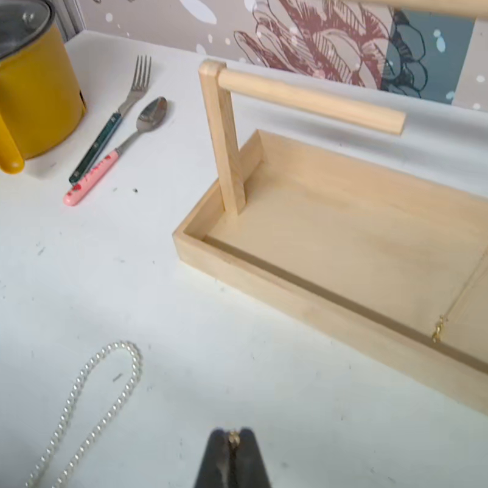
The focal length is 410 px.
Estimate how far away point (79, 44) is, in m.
0.680
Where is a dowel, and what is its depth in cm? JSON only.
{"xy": [322, 103], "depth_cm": 26.6}
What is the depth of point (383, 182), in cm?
38.1
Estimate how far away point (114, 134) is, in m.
0.516
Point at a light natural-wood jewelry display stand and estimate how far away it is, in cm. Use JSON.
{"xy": [350, 243], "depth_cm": 37.1}
